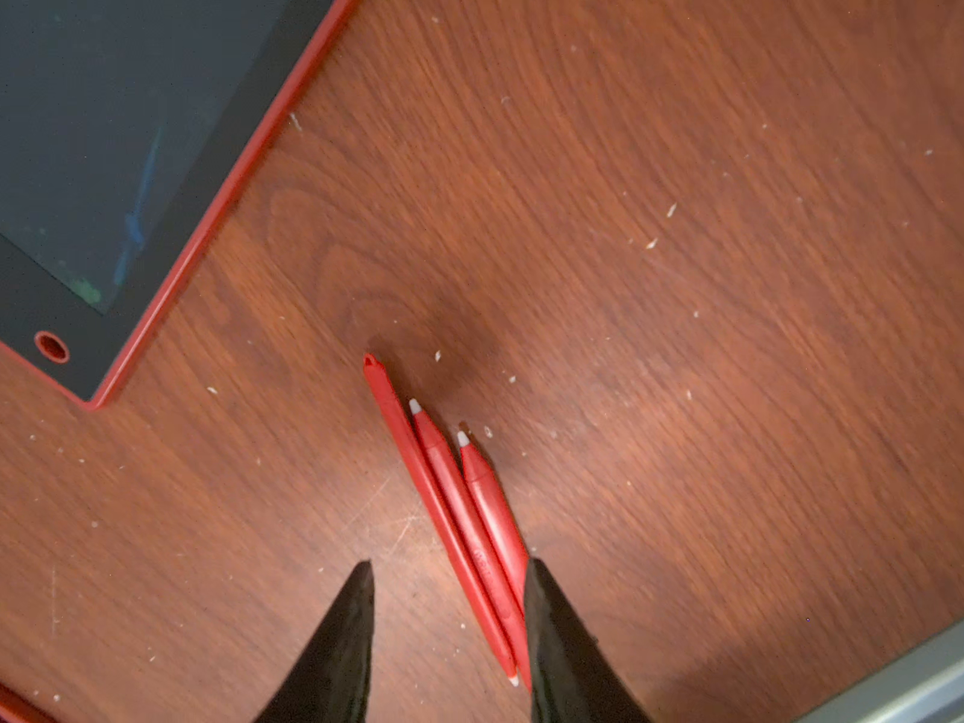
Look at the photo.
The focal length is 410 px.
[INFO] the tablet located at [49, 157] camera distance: 4.5 in
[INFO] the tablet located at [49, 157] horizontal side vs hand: left
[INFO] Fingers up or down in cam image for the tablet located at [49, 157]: up
